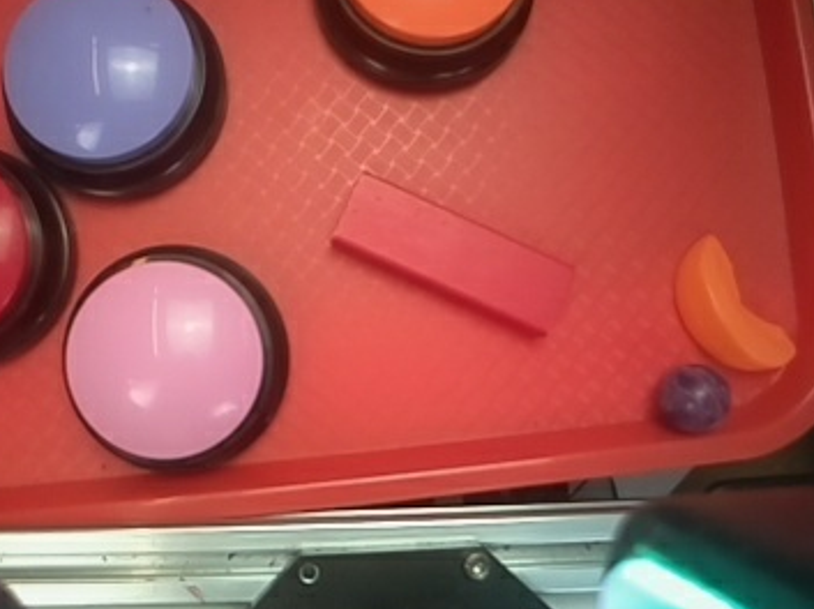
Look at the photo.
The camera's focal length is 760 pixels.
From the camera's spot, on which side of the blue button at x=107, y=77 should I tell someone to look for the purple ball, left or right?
right
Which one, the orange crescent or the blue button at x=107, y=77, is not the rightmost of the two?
the blue button
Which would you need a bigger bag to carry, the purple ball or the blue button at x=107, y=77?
the blue button
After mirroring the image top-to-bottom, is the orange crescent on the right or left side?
right
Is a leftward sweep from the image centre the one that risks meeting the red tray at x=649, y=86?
no
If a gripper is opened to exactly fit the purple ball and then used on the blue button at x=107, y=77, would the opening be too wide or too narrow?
too narrow
